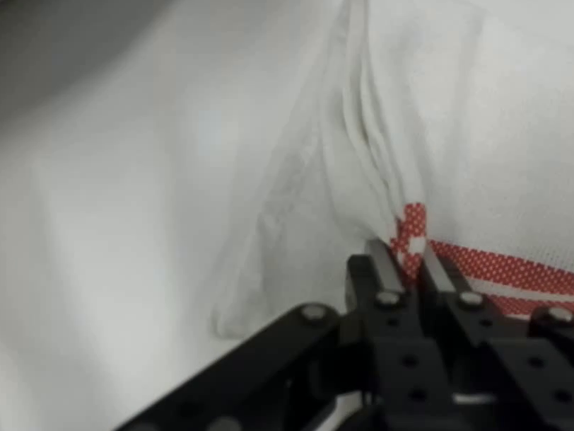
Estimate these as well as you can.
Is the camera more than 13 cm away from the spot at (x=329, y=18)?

Yes

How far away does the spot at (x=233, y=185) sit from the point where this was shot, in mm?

Around 192 mm

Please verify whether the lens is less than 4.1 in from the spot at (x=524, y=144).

No

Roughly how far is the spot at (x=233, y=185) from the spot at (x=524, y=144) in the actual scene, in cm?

Around 10.2 cm

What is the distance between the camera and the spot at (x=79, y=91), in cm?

Around 18.7 cm

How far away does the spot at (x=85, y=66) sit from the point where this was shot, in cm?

Around 18.6 cm

